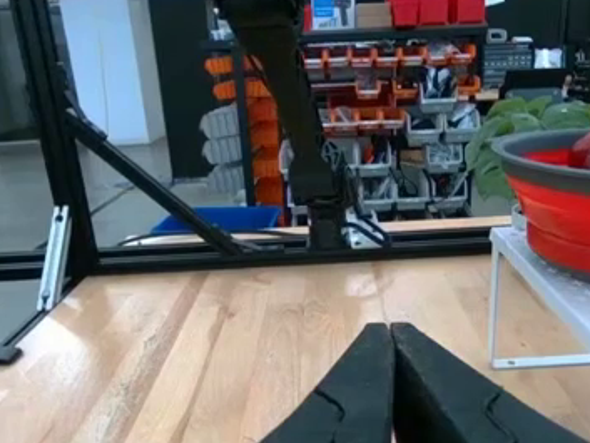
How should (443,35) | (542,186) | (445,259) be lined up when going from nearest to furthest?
(542,186)
(445,259)
(443,35)

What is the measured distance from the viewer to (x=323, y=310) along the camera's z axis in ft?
2.12

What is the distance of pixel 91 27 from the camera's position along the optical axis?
5.34 meters

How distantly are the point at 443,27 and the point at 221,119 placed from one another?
125.1cm

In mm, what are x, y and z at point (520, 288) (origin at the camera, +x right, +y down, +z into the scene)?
(285, 84, 659)

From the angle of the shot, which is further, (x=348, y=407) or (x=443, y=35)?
(x=443, y=35)

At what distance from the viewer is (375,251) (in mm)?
785

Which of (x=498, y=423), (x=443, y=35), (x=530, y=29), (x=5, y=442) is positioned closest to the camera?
(x=498, y=423)

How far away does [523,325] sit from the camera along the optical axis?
1.869ft

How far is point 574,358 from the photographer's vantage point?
495 millimetres

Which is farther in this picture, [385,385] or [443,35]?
[443,35]

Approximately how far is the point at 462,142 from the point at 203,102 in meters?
3.01

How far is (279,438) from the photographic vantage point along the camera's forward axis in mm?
61

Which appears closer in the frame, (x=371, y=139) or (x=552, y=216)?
(x=552, y=216)

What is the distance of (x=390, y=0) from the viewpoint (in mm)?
2261

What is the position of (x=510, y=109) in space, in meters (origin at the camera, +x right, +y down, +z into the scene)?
(0.273, -0.141, 0.673)

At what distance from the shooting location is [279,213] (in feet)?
8.64

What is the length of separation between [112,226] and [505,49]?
327.0 centimetres

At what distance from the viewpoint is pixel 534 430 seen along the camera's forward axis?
59 mm

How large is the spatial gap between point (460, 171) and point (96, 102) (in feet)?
13.80

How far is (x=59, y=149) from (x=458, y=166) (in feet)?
6.30

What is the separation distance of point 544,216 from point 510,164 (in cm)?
4.0

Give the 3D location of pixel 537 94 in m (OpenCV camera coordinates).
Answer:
(1.028, -0.537, 2.245)
